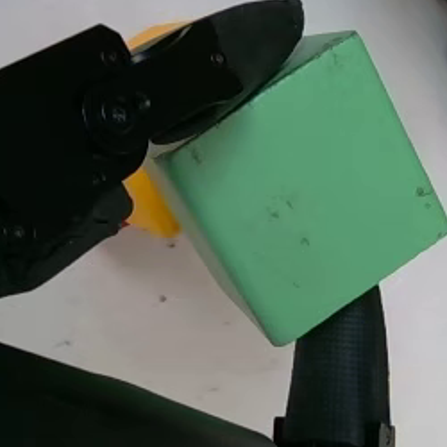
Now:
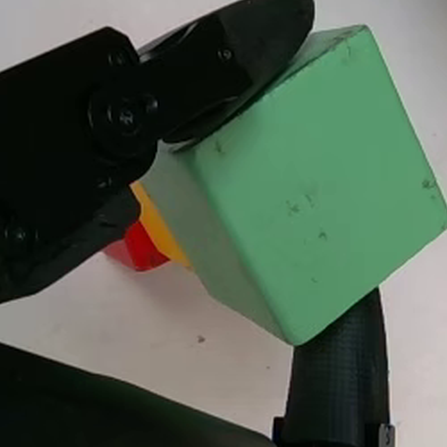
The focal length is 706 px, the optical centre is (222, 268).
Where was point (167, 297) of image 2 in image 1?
[130, 259]
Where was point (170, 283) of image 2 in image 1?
[134, 246]
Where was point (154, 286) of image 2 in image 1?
[117, 249]
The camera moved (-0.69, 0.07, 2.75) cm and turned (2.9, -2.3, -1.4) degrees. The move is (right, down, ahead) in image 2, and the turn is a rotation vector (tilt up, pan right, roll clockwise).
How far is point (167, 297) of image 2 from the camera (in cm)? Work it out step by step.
In image 1: (130, 259)
Lens distortion: small
Without the rotation = (130, 259) rotated by (-2.9, 2.3, 1.4) degrees = (158, 293)
Parallax in x = 158 - 167 = -9 px, too small to triangulate
Depth by eye ≈ 29.4 cm
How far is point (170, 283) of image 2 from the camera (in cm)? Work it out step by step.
In image 1: (134, 246)
Lens distortion: small
Without the rotation = (134, 246) rotated by (-2.9, 2.3, 1.4) degrees = (163, 280)
Parallax in x = 163 - 170 = -7 px, too small to triangulate
Depth by eye ≈ 29.3 cm
